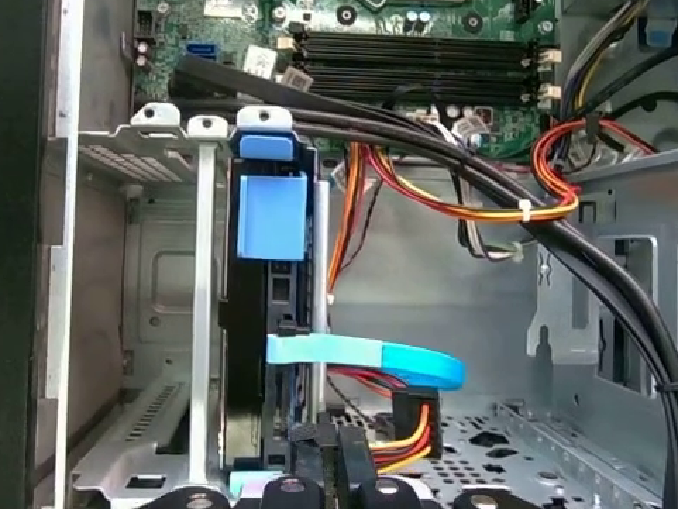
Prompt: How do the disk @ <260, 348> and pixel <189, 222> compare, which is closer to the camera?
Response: The disk @ <260, 348>.

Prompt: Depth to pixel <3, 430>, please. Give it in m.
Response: 0.149 m.

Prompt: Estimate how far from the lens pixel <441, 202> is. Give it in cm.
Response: 25.0 cm.

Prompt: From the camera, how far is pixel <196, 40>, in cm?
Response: 30.6 cm.

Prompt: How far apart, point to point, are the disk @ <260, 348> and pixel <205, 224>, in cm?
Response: 4.3 cm.

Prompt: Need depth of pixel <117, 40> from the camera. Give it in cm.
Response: 26.8 cm.

